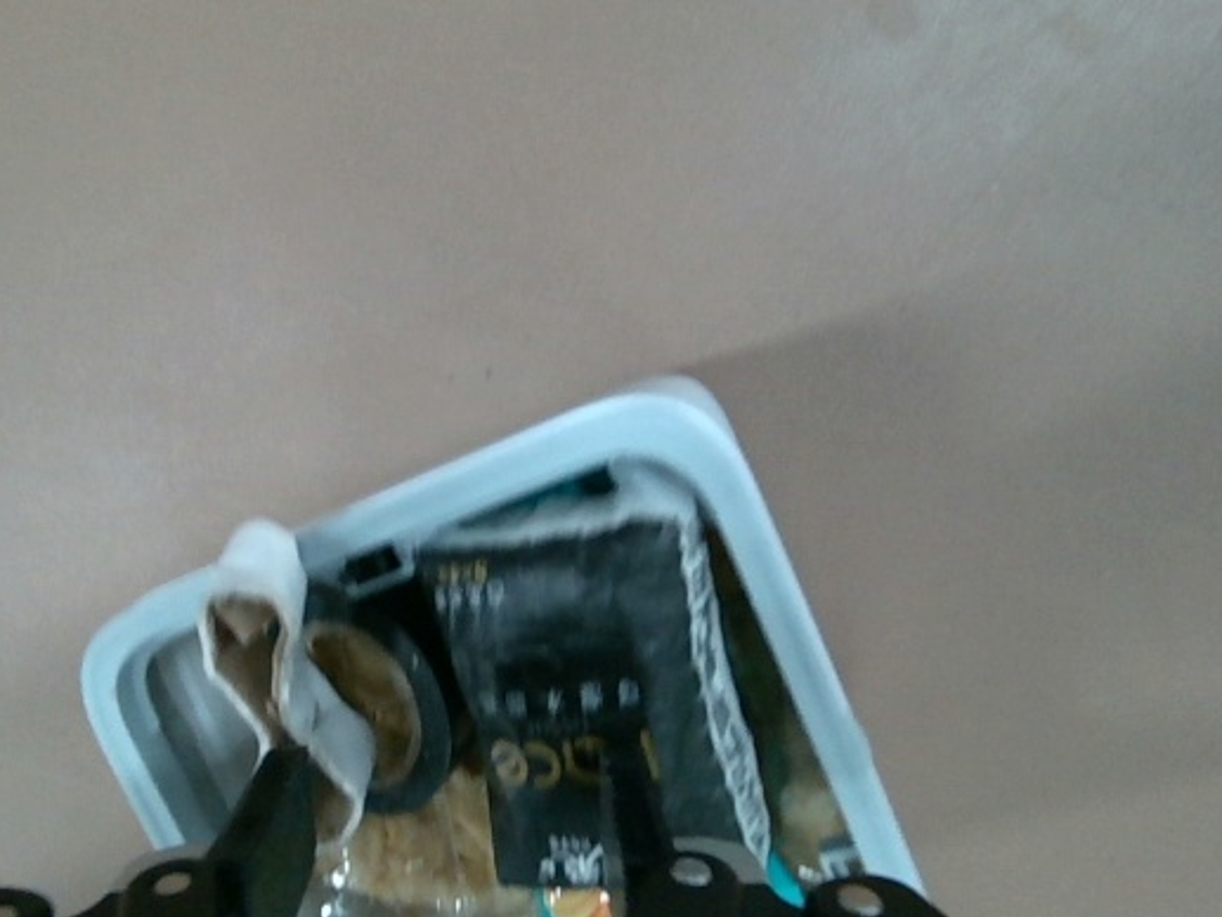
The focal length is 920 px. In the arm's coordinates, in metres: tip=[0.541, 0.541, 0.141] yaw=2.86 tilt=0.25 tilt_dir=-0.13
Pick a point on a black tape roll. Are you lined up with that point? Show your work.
Black tape roll: at (421, 740)
Going straight down, the gripper lands at: (484, 739)
Error right in the image ≈ -0.011 m
Error up in the image ≈ 0.002 m
Image right, in the arm's axes = (cos(yaw), sin(yaw)) = (cos(2.86), sin(2.86)) = (-0.961, 0.278)
Image up, in the arm's axes = (-sin(yaw), cos(yaw)) = (-0.278, -0.961)
Move = error right * image right + error up * image up = -0.011 * (-0.961, 0.278) + 0.002 * (-0.278, -0.961) = (0.010, -0.005) m
Target = tip + move = (0.541, 0.541) + (0.010, -0.005) = (0.551, 0.536) m
Distance to move = sqrt(0.010^2 + (-0.005)^2) = 0.011 m
Lined up (within 0.02 m)? 0.011 < 0.02, so yes
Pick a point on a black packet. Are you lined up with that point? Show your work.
Black packet: at (570, 655)
Going straight down, the gripper lands at: (484, 739)
Error right in the image ≈ 0.022 m
Error up in the image ≈ 0.028 m
Image right, in the arm's axes = (cos(yaw), sin(yaw)) = (cos(2.86), sin(2.86)) = (-0.961, 0.278)
Image up, in the arm's axes = (-sin(yaw), cos(yaw)) = (-0.278, -0.961)
Move = error right * image right + error up * image up = 0.022 * (-0.961, 0.278) + 0.028 * (-0.278, -0.961) = (-0.029, -0.021) m
Target = tip + move = (0.541, 0.541) + (-0.029, -0.021) = (0.512, 0.520) m
Distance to move = sqrt((-0.029)^2 + (-0.021)^2) = 0.036 m
Lined up (within 0.02 m)? 0.036 >= 0.02, so no
